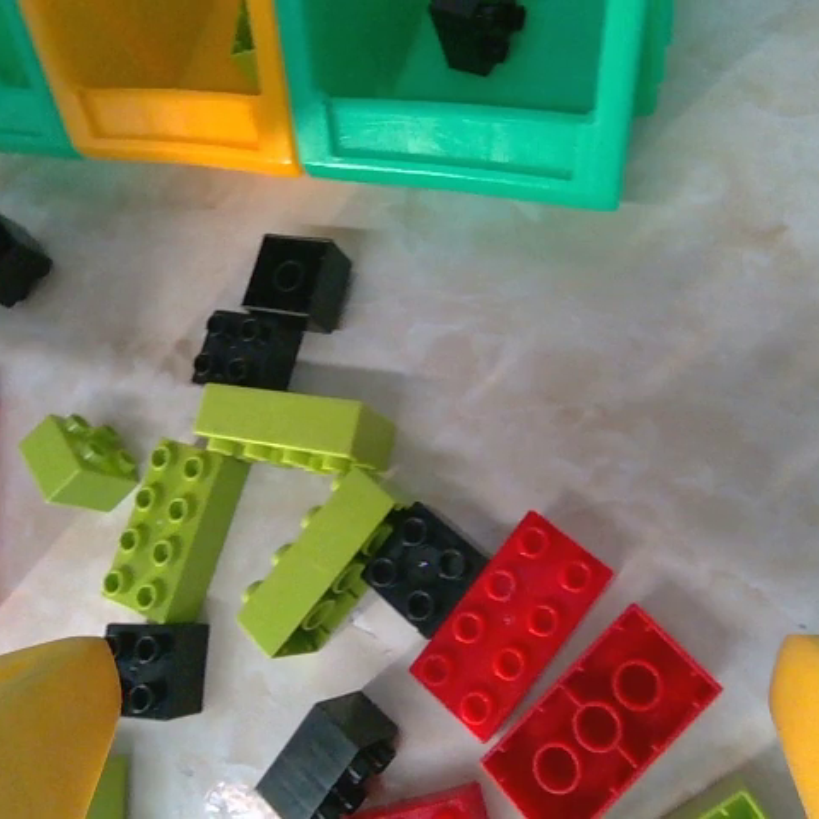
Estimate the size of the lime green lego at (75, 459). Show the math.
Physical size ≈ 4.3 cm
Edge pixels: (39, 424), (118, 502)
Size in the image = √((118 - 39)² + (502 - 424)²) = 111 px
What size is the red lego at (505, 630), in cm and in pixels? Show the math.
Physical size ≈ 6.2 cm
Edge pixels: (448, 707), (572, 541)
Size in the image = √((572 - 448)² + (707 - 541)²) = 207 px
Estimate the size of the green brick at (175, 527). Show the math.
Physical size ≈ 6.1 cm
Edge pixels: (145, 615), (202, 450)
Size in the image = √((202 - 145)² + (615 - 450)²) = 175 px
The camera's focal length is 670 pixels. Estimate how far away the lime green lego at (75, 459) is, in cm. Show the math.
Distance = focal length × physical size / size in the image = 670 × 4.3 / 111 = 26.0 cm
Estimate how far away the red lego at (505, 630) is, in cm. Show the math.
Distance = focal length × physical size / size in the image = 670 × 6.2 / 207 = 20.1 cm
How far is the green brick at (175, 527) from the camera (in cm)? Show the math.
Distance = focal length × physical size / size in the image = 670 × 6.1 / 175 = 23.4 cm
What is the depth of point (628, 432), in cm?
22.4
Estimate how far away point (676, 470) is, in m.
0.217
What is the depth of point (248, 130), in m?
0.256
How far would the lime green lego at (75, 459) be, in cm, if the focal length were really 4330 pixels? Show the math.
Distance = focal length × physical size / size in the image = 4330 × 4.3 / 111 = 167.7 cm
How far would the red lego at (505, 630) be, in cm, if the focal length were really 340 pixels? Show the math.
Distance = focal length × physical size / size in the image = 340 × 6.2 / 207 = 10.2 cm
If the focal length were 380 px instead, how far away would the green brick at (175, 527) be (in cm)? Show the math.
Distance = focal length × physical size / size in the image = 380 × 6.1 / 175 = 13.2 cm
